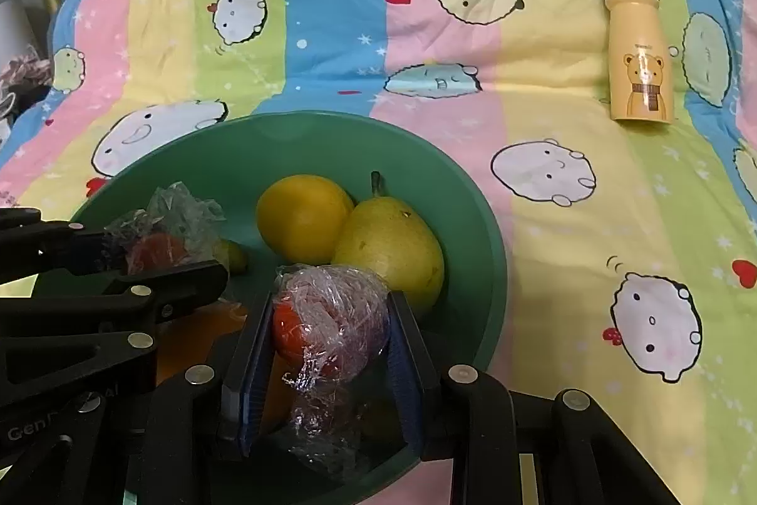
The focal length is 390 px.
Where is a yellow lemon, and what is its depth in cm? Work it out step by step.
Position in the image: (302, 213)
Opposite edges: (282, 257), (318, 176)
Size in the image = √((318 - 282)² + (257 - 176)²) = 89 px
Actual size ≈ 4.9 cm
Distance = focal length × actual size / size in the image = 390 × 4.9 / 89 = 21.5 cm
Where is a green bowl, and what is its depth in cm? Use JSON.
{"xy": [225, 162], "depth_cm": 23.1}
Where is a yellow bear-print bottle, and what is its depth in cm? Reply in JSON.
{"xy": [639, 57], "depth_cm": 24.4}
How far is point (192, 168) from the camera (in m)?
0.23
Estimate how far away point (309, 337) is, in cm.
9.4
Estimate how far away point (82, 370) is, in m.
0.07
